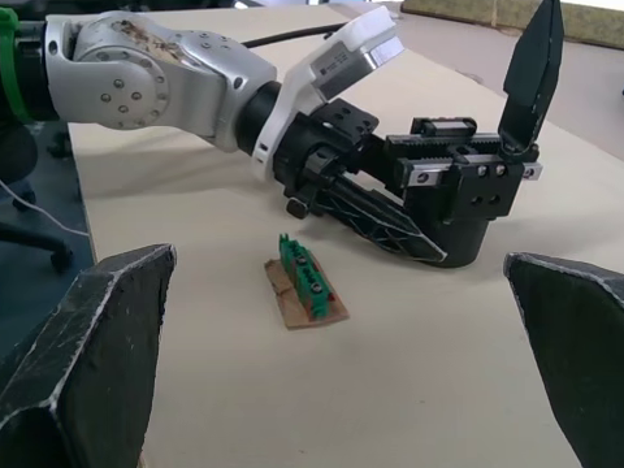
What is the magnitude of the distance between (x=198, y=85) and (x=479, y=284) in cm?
18.8

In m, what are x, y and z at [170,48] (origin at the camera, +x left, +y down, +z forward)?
(0.079, -0.104, 0.287)

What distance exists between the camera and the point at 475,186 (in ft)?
0.799

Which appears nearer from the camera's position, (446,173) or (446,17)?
(446,173)

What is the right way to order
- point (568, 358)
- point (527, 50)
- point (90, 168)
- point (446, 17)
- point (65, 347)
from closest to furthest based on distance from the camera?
point (65, 347) → point (568, 358) → point (527, 50) → point (90, 168) → point (446, 17)

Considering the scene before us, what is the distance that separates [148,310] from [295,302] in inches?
6.29

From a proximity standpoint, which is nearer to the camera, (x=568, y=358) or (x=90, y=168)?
(x=568, y=358)

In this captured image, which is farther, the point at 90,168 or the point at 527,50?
the point at 90,168

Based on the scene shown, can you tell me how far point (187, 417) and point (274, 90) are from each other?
18.5cm

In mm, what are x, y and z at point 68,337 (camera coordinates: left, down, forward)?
(30, 13, 64)

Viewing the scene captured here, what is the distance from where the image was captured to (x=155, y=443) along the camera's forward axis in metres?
0.187

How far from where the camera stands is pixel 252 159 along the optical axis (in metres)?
0.293

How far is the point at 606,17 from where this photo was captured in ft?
2.222

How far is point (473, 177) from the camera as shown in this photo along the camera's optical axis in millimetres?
241

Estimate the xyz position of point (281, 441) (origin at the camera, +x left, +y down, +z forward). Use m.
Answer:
(0.011, 0.075, 0.190)

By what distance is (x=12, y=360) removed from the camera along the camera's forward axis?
0.205 ft

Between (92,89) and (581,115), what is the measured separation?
0.421 metres

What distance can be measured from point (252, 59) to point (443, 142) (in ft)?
0.417

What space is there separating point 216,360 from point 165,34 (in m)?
0.188

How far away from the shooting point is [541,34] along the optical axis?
0.756 ft

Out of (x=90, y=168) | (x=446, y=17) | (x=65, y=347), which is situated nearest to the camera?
(x=65, y=347)

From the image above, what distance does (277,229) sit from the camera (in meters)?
0.298

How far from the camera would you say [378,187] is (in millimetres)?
319
